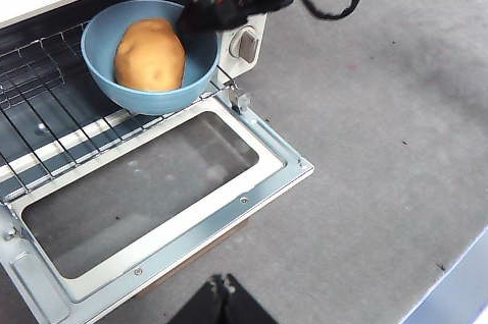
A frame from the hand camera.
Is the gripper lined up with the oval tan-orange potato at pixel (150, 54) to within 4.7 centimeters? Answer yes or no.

no

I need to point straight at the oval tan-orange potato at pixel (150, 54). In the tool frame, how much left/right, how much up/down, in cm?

6.3 left, 4.5 up

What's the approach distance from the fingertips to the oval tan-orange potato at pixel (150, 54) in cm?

31.5

